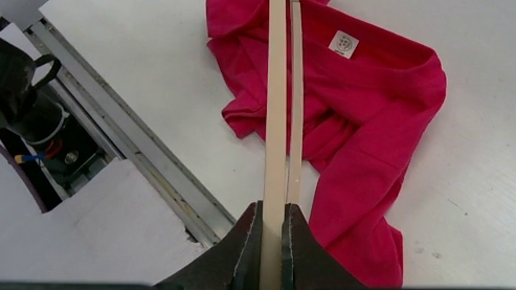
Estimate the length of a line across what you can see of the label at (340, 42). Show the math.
Real span ≈ 2.6 cm
Edge pixels: (333, 39), (355, 50)
Span in the image = √((355 - 333)² + (50 - 39)²) = 25 px
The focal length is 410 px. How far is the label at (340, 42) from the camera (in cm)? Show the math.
Depth = focal length · real span / span in the image = 410 · 2.6 / 25 = 42.6 cm
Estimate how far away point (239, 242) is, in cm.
10.0
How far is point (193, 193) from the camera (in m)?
0.470
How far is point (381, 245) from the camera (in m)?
0.365
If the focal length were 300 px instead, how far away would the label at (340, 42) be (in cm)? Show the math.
Depth = focal length · real span / span in the image = 300 · 2.6 / 25 = 31.2 cm
